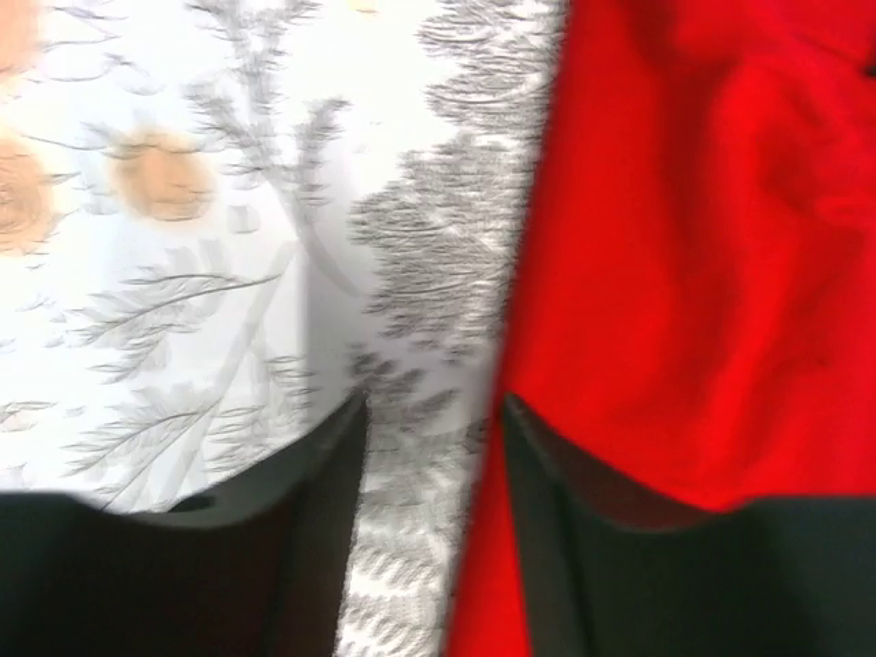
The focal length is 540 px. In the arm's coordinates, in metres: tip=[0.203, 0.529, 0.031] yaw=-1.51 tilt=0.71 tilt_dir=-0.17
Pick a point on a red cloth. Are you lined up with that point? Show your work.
Red cloth: at (691, 325)
Where the gripper would land if lowered straight down: (428, 395)
Error right in the picture ≈ 0.076 m
Error up in the picture ≈ 0.019 m
Picture right, in the arm's axes = (cos(yaw), sin(yaw)) = (cos(-1.51), sin(-1.51)) = (0.061, -0.998)
Picture up, in the arm's axes = (-sin(yaw), cos(yaw)) = (0.998, 0.061)
Move = error right * picture right + error up * picture up = 0.076 * (0.061, -0.998) + 0.019 * (0.998, 0.061) = (0.024, -0.075) m
New position = tip + move = (0.203, 0.529) + (0.024, -0.075) = (0.227, 0.454) m
Distance to move = sqrt(0.024^2 + (-0.075)^2) = 0.079 m
Lined up (within 0.02 m)? 0.079 >= 0.02, so no
